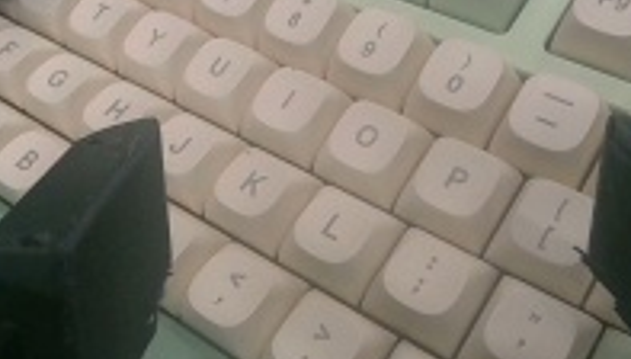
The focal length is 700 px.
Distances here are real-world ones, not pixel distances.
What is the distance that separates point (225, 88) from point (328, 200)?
35 millimetres

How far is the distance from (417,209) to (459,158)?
0.48 inches

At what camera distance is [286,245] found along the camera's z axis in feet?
0.422

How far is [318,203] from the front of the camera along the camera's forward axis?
129mm

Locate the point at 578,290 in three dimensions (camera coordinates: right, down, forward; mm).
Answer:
(43, 18, 114)

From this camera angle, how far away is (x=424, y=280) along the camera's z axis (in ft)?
0.385

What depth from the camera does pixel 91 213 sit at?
7.3 centimetres

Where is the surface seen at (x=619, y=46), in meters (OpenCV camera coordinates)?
(0.057, -0.025, 0.129)

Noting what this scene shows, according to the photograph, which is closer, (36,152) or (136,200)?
(136,200)

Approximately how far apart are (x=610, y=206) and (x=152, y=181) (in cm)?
6.1

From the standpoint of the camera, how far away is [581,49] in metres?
0.134

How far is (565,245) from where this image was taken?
11.6 centimetres

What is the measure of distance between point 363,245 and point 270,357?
2.5 cm

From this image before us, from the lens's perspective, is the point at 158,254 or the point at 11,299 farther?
the point at 158,254

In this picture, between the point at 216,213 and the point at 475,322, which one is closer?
the point at 475,322

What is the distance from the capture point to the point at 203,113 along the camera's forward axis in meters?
0.150

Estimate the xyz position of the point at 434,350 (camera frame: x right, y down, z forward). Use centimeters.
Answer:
(2.0, 2.8, 11.5)

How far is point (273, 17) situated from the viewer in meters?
0.150

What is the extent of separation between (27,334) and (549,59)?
11.0 centimetres

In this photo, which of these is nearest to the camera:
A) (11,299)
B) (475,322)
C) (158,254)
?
(11,299)

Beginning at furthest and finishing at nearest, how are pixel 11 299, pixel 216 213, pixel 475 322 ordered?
pixel 216 213 → pixel 475 322 → pixel 11 299

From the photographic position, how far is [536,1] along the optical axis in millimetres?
146
